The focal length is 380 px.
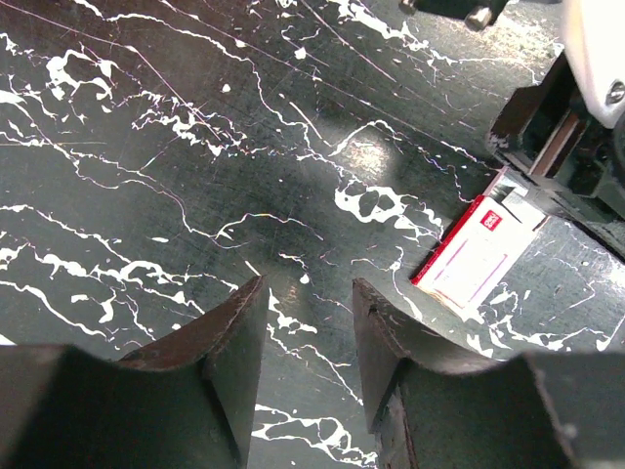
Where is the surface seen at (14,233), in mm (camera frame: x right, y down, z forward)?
(-194, -3, 244)

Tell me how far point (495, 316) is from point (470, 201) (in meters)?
0.08

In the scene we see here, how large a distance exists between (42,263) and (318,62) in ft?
0.71

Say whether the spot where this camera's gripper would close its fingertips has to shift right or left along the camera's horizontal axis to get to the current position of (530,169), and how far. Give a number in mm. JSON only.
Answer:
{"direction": "right", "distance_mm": 64}

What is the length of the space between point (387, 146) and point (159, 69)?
0.474 feet

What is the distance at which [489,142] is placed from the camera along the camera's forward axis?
122 mm

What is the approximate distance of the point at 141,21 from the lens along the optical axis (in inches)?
8.79

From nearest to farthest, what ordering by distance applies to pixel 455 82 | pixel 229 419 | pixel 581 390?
pixel 581 390 < pixel 229 419 < pixel 455 82

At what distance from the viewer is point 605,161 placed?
98 mm

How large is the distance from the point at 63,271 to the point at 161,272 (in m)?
0.07

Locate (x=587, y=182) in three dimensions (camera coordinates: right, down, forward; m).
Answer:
(0.073, -0.015, 0.100)

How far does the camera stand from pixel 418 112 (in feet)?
0.74

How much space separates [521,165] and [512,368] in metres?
0.10

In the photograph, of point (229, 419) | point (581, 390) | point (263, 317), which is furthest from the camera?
point (263, 317)

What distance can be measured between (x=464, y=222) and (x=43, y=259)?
0.27 metres

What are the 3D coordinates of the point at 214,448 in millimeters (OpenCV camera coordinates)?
(-20, 42, 76)

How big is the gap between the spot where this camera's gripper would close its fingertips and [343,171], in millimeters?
105

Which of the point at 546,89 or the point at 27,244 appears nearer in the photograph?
the point at 546,89

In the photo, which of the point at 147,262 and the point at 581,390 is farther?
the point at 147,262

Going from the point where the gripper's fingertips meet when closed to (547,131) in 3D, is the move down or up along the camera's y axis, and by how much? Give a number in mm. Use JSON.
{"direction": "up", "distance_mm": 50}

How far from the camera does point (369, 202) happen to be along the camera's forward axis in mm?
235

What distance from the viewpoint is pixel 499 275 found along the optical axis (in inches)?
8.97

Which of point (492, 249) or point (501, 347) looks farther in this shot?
point (501, 347)

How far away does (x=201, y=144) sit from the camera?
233mm

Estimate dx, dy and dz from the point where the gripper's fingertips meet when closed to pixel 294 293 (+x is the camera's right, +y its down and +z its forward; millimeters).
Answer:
(-11, 16, 95)

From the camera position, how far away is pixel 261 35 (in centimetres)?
22.3

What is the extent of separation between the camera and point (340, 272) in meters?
0.24
